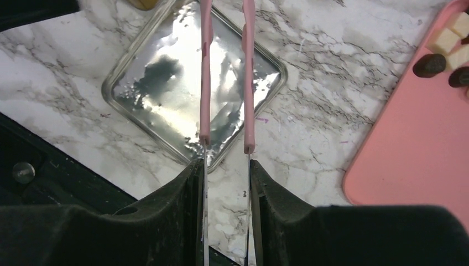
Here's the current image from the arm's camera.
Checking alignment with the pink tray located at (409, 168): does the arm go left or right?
Right.

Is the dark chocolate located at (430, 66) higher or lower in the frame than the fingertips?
Higher.

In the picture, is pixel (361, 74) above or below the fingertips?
Above.

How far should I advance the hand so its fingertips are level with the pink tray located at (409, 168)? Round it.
10 cm.

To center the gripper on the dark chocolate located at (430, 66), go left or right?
Right.

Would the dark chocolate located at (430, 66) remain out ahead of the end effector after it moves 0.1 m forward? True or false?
True.

